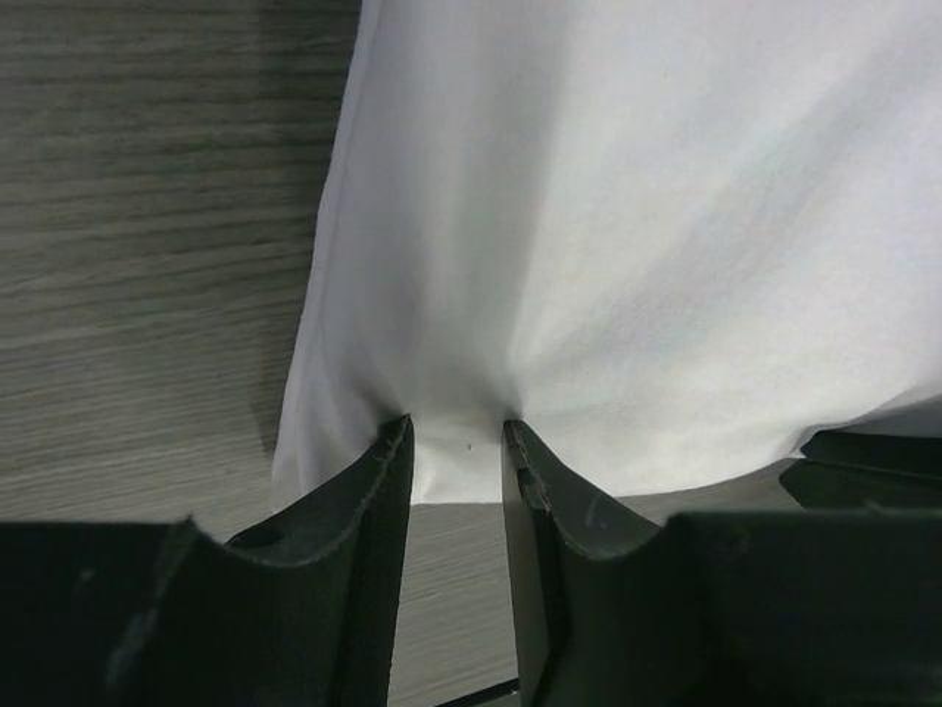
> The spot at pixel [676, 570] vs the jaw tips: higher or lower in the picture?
lower
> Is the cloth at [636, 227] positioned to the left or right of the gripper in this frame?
right
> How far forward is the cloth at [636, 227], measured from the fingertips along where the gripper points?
2.6 cm
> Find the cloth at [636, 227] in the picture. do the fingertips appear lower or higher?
lower
